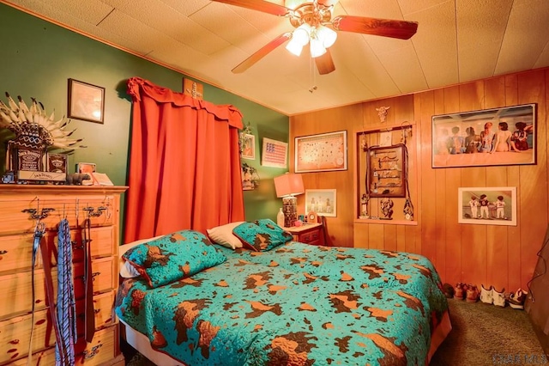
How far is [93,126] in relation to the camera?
2.01 metres

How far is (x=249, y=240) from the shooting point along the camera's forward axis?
2486mm

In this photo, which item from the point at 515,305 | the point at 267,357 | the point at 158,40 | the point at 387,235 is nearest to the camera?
the point at 267,357

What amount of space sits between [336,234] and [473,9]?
284 centimetres

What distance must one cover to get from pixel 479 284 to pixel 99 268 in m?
3.70

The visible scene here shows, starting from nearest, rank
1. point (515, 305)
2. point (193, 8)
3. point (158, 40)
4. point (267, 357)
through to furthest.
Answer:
1. point (267, 357)
2. point (193, 8)
3. point (158, 40)
4. point (515, 305)

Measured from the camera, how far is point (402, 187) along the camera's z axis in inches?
130

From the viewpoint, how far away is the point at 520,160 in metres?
2.65

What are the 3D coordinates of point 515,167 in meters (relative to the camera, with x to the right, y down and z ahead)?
(2.58, -0.16, 2.68)

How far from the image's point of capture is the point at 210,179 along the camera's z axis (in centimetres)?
273

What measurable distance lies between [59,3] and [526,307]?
4.65 meters

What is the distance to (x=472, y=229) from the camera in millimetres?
2873

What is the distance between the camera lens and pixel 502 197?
107 inches

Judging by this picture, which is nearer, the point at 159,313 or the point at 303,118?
the point at 159,313

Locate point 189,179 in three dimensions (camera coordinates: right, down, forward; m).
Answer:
(-0.86, -0.04, 2.51)

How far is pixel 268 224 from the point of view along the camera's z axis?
2797mm

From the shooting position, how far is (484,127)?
2.84m

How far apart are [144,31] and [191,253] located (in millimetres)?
1769

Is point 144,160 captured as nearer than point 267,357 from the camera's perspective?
No

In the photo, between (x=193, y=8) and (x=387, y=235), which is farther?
(x=387, y=235)

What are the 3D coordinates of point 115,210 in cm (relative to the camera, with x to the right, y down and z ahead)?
(-110, 19, 174)

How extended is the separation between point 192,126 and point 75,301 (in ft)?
5.59

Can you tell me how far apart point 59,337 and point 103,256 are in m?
0.46
